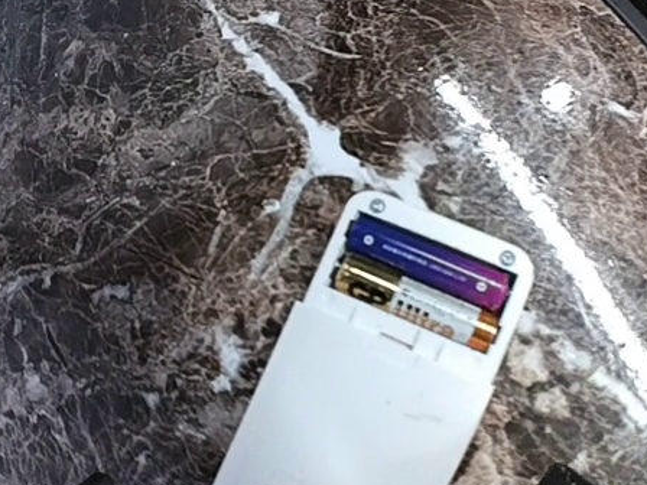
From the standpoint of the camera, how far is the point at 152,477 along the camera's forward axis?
13.9 centimetres

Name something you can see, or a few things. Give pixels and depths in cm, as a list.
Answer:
- remote control (345, 456): 11.4 cm
- purple battery (432, 263): 12.3 cm
- gold-and-black battery (425, 309): 12.1 cm

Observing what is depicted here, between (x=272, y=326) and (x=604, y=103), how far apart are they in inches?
4.86

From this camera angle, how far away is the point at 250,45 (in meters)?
0.162

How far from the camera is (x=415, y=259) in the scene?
12.4cm

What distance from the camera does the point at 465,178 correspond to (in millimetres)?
139

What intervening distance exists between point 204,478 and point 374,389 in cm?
6.4

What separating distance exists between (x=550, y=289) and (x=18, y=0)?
0.268m

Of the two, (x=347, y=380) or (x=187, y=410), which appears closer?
(x=347, y=380)

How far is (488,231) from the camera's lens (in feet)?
0.441

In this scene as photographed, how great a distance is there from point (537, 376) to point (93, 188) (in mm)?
157

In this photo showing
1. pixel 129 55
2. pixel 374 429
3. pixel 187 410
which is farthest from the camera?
pixel 129 55

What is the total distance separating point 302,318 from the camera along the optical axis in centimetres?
12.5

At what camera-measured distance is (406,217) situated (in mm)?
127

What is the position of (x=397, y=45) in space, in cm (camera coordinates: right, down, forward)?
(2.4, -6.4, 15.1)

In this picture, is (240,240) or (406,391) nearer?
(406,391)

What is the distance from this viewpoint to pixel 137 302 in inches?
5.96

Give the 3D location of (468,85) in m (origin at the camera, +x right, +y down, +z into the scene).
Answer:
(0.045, -0.048, 0.144)
